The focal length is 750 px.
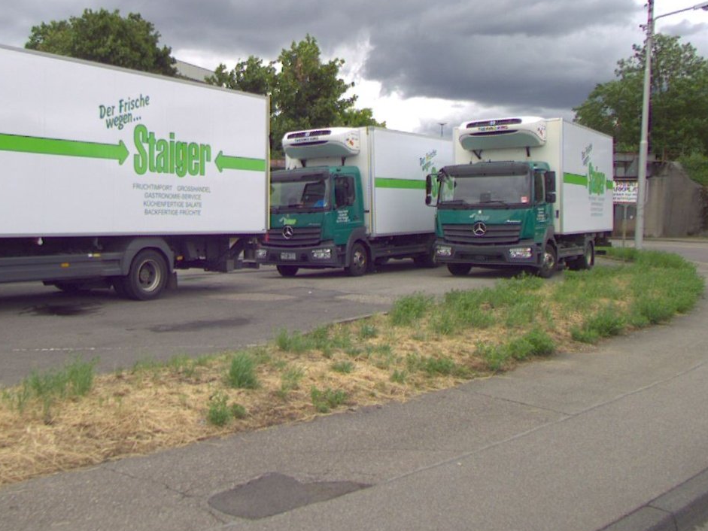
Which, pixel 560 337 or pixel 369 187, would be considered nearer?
pixel 560 337

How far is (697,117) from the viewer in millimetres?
69155

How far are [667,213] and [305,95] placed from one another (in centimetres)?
3017

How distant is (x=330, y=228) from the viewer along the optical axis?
17038 millimetres

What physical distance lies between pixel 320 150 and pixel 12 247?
30.5ft

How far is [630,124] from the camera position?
67.1 m

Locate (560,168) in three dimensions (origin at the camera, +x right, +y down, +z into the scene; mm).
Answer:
(4620, -2176, 18257)

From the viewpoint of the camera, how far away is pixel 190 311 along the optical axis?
34.1ft

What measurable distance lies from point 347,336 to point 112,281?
6026mm

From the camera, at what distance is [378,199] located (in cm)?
1839

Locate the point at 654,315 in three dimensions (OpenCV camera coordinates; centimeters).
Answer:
(387, 62, 1089)

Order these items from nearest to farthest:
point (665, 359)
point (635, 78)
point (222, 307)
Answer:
point (665, 359)
point (222, 307)
point (635, 78)

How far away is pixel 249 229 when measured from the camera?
14.2m

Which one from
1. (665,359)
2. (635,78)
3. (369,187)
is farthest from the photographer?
(635,78)

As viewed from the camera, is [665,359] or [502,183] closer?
[665,359]

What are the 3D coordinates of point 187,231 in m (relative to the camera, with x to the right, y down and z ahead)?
(-2.89, -0.56, 12.72)

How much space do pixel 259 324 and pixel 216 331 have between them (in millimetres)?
762

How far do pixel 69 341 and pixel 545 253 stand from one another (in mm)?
12119

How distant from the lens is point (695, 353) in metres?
8.36

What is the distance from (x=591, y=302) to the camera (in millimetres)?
11556

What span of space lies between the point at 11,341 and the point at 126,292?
14.9 feet

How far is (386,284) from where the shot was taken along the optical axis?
1465 cm

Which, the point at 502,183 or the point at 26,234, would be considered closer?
the point at 26,234
